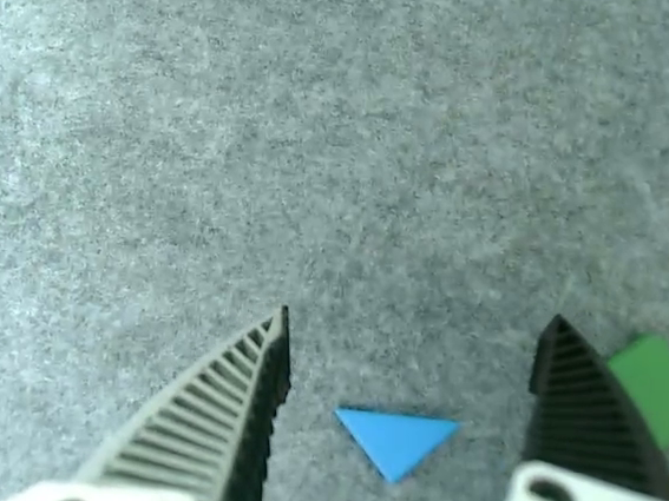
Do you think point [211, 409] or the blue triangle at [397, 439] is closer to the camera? Going with point [211, 409].
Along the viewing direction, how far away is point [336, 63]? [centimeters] Point [336, 63] sits about 19.0 cm away.
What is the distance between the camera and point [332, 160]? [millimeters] Roughly 190 mm from the viewpoint.
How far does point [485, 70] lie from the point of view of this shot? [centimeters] Its depth is about 19.2 cm.
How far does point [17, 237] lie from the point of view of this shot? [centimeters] Somewhere near 18.5 cm.
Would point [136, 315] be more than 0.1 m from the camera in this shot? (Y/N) Y
